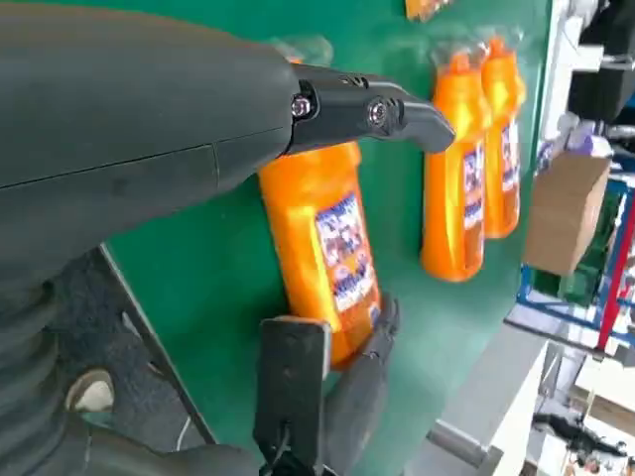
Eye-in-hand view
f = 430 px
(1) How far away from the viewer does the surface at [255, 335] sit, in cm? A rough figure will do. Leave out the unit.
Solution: 39
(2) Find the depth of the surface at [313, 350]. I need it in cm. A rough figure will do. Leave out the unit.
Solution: 32
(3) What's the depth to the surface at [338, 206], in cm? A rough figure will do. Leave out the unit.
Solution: 33
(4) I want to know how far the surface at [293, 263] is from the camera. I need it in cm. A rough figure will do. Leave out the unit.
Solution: 34
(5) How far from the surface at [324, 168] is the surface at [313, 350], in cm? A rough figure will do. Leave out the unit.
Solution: 14
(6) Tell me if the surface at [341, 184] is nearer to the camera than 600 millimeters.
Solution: Yes.
